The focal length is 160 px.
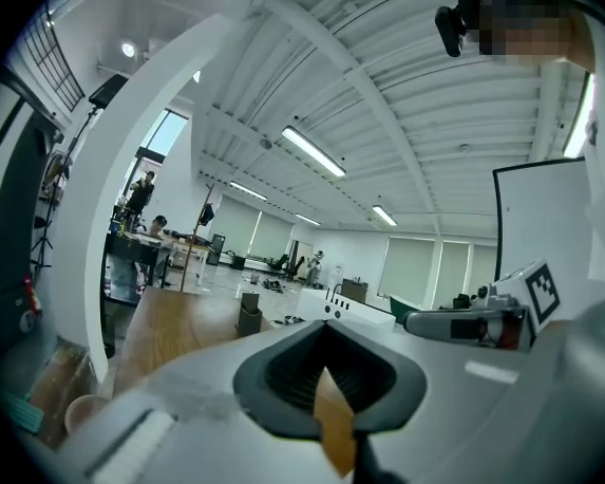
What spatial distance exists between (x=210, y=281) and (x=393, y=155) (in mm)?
4201

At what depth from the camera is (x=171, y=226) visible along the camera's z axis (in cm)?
443.7

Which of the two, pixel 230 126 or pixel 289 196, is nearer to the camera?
pixel 230 126

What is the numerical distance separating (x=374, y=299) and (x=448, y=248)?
256.7 centimetres

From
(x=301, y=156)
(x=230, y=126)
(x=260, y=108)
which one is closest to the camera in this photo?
(x=260, y=108)

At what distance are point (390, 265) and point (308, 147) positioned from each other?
4.029 m

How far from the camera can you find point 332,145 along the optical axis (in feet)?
7.254

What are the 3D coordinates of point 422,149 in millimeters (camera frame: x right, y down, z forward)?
(1588, -1248, 1599)

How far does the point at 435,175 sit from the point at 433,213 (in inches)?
43.28

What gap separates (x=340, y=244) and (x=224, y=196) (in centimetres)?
426.0

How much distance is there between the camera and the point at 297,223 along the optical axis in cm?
555.2

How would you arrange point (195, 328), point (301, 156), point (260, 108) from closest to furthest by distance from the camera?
point (195, 328) < point (260, 108) < point (301, 156)

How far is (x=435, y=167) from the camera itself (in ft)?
5.816

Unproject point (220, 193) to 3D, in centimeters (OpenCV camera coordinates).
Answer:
(-275.9, -157.7, 494.1)

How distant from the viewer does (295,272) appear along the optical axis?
5.219 metres

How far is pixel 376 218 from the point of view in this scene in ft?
13.986

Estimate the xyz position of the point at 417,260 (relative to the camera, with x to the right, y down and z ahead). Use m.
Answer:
(3.221, 0.543, 3.822)

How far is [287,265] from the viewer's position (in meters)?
5.310

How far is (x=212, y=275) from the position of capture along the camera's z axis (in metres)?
3.789

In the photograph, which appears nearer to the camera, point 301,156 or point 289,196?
point 301,156

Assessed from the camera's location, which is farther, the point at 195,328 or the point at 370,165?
the point at 370,165

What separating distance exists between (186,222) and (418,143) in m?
6.181

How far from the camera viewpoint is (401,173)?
2.267 meters
